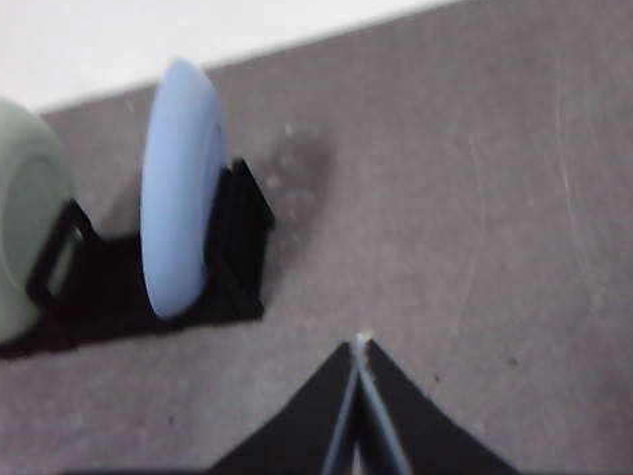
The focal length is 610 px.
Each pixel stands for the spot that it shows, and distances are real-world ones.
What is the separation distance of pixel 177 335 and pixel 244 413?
0.106 meters

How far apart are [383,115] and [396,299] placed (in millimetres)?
242

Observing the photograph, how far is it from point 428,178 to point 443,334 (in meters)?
0.169

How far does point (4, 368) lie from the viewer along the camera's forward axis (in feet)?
1.809

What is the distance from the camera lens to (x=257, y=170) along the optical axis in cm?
63.5

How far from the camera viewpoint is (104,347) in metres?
0.532

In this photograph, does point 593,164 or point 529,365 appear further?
point 593,164

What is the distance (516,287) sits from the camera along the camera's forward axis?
0.445m

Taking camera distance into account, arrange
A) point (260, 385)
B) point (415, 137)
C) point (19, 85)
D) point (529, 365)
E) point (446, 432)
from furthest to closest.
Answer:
point (19, 85) → point (415, 137) → point (260, 385) → point (529, 365) → point (446, 432)

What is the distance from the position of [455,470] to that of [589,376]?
349 millimetres

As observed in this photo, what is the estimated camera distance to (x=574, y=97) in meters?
0.562

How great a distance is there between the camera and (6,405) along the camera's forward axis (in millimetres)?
520

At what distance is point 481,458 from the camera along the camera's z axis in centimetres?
8.2

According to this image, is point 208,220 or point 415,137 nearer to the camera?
point 208,220

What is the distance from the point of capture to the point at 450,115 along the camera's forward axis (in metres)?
0.602

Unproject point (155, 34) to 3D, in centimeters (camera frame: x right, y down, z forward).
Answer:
(-20.6, -26.2, 80.1)

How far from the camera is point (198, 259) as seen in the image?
1.444 feet

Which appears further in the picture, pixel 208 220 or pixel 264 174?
pixel 264 174

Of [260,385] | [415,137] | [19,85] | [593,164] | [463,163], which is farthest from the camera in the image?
[19,85]

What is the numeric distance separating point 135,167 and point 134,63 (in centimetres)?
20.0

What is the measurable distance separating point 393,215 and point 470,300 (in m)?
0.117

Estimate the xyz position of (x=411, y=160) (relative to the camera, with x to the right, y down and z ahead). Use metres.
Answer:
(0.090, -0.073, 0.573)

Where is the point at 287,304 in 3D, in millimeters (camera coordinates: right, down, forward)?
(-24, 56, 502)
